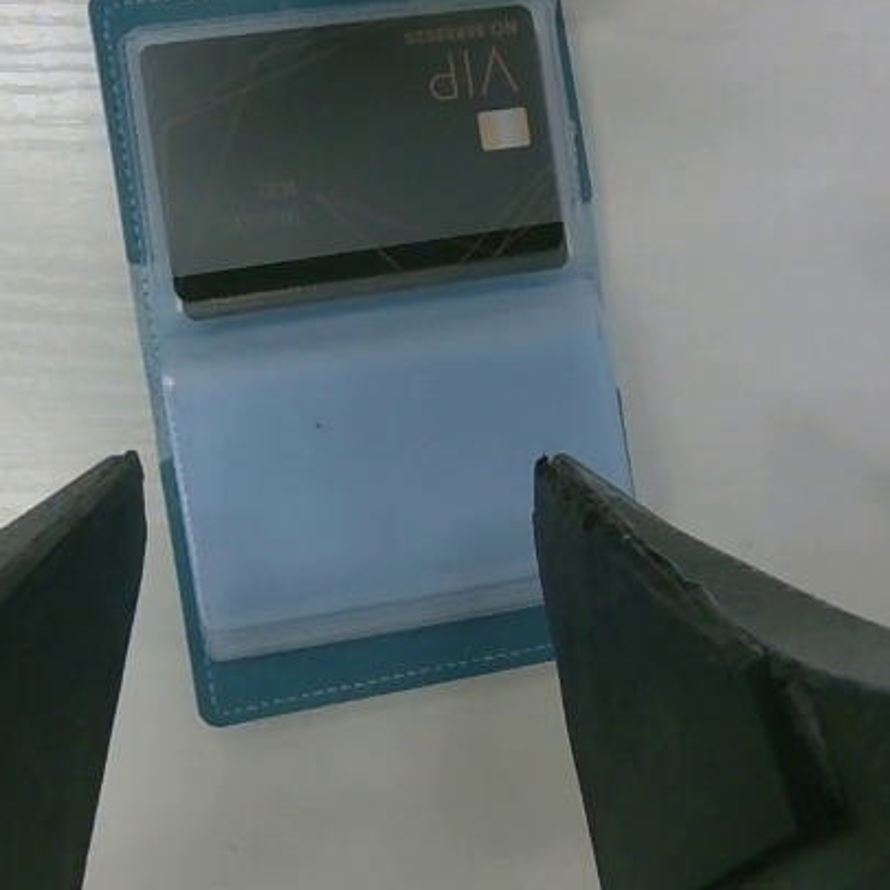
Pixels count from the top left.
Is a small cleared corner of the counter enough for the thin credit card at <354, 152> if it's enough for the blue card holder at <361, 407>?

Yes

In a smallest-to-largest lineup, would putting the thin credit card at <354, 152> before the blue card holder at <361, 407> be a mistake?

No

